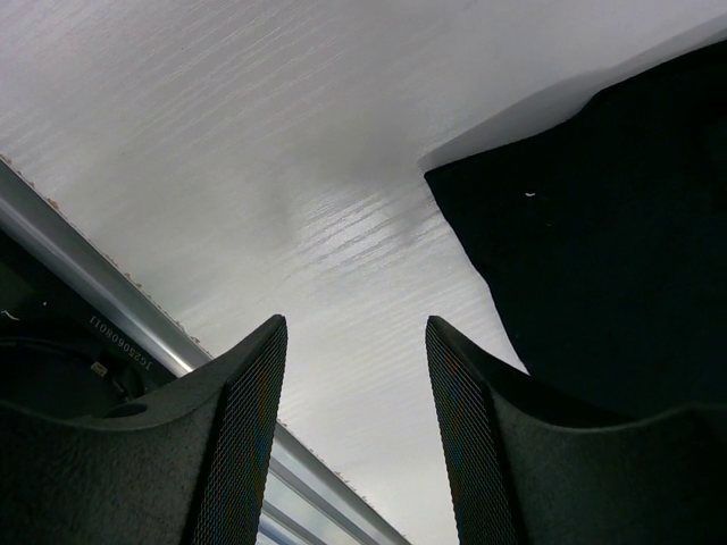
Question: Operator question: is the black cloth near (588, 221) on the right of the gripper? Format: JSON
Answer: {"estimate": true}

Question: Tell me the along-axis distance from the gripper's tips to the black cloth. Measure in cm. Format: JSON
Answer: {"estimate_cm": 3.5}

